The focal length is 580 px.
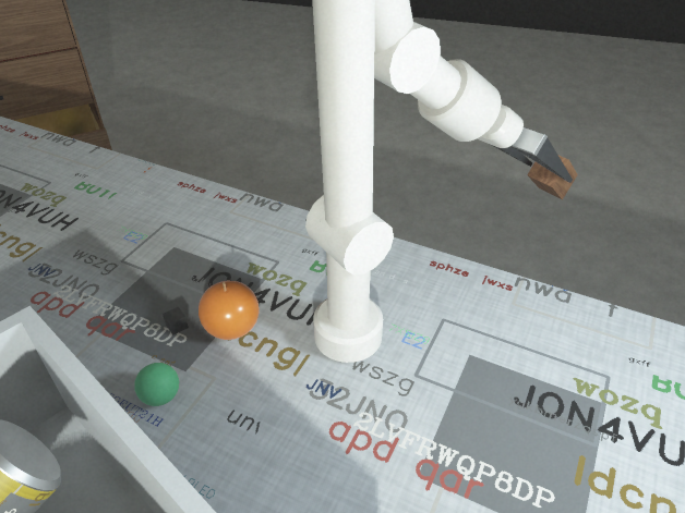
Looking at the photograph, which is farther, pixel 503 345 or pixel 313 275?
pixel 313 275

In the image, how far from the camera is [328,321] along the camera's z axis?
578mm

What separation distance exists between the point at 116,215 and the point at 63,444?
13.47 inches

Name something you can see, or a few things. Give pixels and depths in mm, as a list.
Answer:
- ball (156, 383): 521 mm
- cube (175, 320): 602 mm

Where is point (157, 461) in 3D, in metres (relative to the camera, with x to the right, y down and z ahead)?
(-0.119, 0.132, 0.374)

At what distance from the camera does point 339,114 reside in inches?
16.30

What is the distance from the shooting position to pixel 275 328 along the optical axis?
0.618 meters

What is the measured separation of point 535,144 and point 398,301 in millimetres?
221

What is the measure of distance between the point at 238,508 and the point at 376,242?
0.247m

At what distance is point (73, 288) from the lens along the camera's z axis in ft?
2.179

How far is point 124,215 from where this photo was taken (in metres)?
0.767

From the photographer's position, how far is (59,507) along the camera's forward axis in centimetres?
47.0

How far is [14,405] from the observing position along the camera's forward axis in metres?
0.497

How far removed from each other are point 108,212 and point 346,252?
17.01 inches

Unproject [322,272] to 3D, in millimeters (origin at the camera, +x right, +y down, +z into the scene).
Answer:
(-24, 19, 683)

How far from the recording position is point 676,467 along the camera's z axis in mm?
499

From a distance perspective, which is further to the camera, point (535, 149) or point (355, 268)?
point (535, 149)

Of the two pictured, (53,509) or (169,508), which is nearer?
(169,508)
